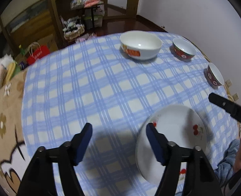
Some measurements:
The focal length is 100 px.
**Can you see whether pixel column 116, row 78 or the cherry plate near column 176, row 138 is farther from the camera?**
Pixel column 116, row 78.

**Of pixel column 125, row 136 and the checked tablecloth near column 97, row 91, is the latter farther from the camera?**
Yes.

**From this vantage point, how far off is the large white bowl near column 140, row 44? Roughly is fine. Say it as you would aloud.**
Thirty-one centimetres.

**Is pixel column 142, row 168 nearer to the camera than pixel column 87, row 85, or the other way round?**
Pixel column 142, row 168.

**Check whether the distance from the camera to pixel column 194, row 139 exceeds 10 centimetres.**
Yes.

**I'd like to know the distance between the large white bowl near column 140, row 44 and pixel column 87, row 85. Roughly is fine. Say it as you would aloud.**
Twenty-four centimetres.

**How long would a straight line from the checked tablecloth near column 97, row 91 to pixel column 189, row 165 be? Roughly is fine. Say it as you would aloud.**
Twenty-three centimetres.

